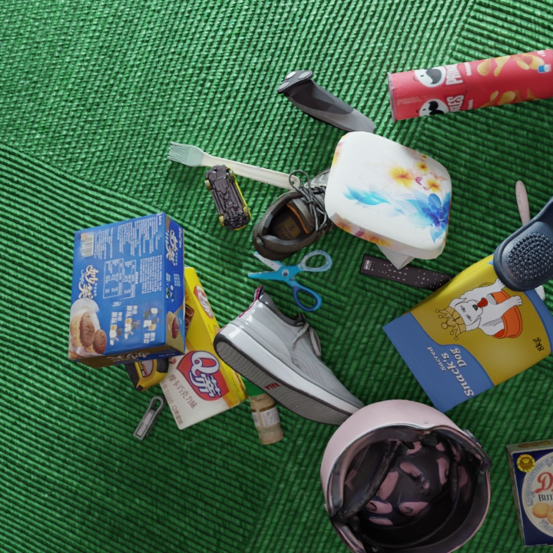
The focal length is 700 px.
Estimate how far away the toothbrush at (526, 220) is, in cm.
103.8
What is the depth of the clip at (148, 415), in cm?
112.5
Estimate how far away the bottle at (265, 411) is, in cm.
109.6
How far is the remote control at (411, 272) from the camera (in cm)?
107.1
